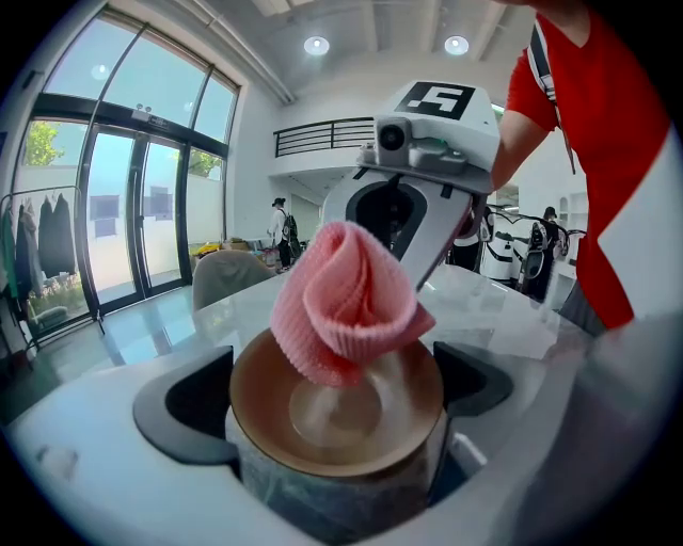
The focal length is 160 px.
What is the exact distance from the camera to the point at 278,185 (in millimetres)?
4159

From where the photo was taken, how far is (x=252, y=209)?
338.0cm

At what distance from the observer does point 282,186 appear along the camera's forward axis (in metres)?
4.371

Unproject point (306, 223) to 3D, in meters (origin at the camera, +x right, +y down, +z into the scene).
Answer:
(-1.251, -1.801, 5.919)

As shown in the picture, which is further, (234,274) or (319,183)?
(319,183)

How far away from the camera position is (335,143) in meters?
3.363

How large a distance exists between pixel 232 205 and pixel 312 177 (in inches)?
109.40

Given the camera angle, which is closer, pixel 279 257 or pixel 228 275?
pixel 228 275

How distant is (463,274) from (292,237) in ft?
10.818

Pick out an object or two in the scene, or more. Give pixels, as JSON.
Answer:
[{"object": "small brown bowl", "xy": [351, 427]}, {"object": "pink ribbed cloth", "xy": [345, 301]}]

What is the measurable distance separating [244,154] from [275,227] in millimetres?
1864

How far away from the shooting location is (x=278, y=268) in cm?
349.8

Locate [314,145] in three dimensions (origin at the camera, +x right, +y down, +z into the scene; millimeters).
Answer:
(-645, -3189, 3461)

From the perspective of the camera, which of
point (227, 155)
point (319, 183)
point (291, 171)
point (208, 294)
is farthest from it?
point (319, 183)

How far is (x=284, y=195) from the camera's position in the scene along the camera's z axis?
4.555 meters

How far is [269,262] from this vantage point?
321.7cm

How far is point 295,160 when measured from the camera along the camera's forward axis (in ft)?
11.671

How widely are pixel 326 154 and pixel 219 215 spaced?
2.812m
